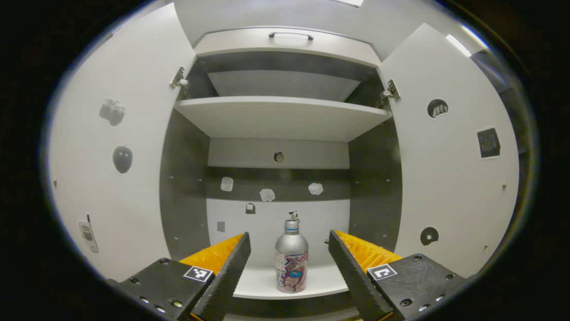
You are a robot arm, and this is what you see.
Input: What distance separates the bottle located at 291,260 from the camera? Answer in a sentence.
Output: The bottle located at 291,260 appears at a camera distance of 22 cm.
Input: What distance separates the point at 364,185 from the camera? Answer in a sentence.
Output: The point at 364,185 appears at a camera distance of 42 cm.
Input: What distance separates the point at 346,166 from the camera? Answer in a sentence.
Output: The point at 346,166 appears at a camera distance of 53 cm.
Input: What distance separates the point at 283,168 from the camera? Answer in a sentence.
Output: The point at 283,168 appears at a camera distance of 50 cm.
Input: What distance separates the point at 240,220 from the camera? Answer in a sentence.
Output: The point at 240,220 appears at a camera distance of 47 cm.
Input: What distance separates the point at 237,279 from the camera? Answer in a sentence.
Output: The point at 237,279 appears at a camera distance of 9 cm.
